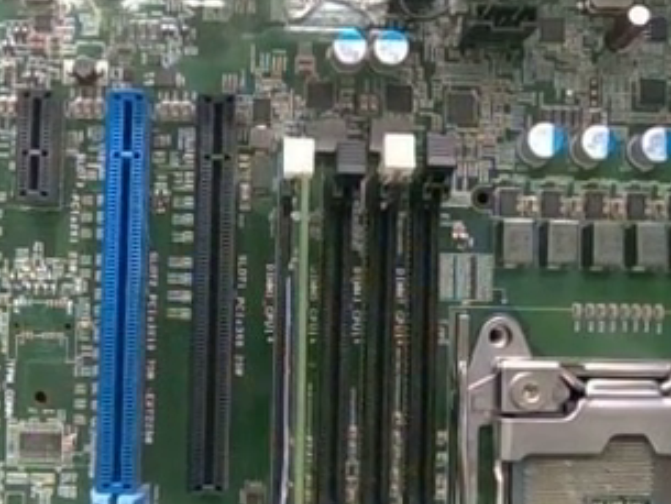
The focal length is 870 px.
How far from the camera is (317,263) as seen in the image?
0.20 m

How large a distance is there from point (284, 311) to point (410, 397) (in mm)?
35

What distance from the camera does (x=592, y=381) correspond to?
20.4 centimetres

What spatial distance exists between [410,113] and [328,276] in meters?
0.04

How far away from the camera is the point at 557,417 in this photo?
0.20m

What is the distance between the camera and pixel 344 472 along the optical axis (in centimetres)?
19.9

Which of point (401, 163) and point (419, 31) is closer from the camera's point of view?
point (401, 163)

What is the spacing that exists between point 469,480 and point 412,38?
0.10m

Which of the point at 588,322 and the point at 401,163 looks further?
the point at 588,322

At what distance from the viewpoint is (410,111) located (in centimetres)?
21.0

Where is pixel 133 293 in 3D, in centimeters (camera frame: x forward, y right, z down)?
(19.4, -4.6, 0.9)

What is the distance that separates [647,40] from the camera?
218 millimetres

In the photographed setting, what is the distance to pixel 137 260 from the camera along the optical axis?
0.20 metres

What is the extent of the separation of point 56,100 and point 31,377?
0.07 metres

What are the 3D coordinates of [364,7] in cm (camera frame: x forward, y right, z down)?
(21.1, 0.6, -5.8)

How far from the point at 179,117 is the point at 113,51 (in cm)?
2.2

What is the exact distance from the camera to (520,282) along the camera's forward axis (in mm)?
209

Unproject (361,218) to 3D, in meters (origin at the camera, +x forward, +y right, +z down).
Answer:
(0.205, 0.006, -0.008)

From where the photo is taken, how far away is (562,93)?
0.704 ft

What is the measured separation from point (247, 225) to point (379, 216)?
1.21 inches
